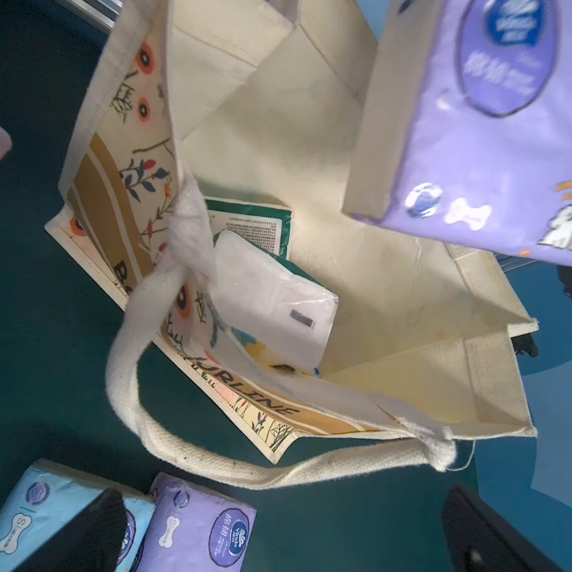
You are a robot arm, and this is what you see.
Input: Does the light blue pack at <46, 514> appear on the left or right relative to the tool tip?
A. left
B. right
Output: A. left
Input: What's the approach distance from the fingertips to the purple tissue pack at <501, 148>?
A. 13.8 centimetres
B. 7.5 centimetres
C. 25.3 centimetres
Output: B. 7.5 centimetres
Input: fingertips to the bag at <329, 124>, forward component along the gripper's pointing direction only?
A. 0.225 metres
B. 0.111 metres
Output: A. 0.225 metres
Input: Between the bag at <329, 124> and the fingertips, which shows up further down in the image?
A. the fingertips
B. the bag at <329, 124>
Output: A. the fingertips
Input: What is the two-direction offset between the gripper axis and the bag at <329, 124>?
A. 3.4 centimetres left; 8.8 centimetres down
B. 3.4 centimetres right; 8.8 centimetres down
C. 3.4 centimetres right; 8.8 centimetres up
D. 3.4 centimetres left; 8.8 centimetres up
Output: C. 3.4 centimetres right; 8.8 centimetres up
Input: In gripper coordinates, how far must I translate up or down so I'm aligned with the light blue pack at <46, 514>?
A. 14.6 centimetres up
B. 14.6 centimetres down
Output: B. 14.6 centimetres down
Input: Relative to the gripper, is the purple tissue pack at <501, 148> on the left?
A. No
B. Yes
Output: A. No
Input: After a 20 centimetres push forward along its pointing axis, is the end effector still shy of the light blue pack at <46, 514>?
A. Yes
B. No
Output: B. No
